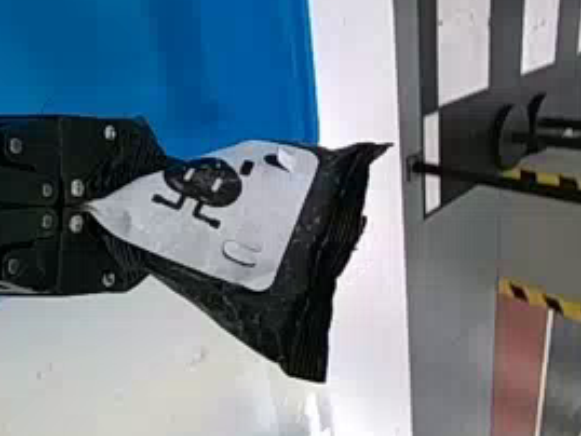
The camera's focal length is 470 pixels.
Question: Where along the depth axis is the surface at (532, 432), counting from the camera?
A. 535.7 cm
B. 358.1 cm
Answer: B.

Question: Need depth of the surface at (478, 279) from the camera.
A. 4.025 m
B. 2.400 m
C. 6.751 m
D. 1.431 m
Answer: B.

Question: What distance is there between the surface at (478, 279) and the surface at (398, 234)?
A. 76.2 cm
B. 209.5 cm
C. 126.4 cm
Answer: B.

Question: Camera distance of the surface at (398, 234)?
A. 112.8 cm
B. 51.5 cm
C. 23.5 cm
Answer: B.

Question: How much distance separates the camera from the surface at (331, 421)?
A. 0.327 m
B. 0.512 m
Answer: B.

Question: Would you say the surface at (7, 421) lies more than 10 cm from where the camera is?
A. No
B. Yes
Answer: B.

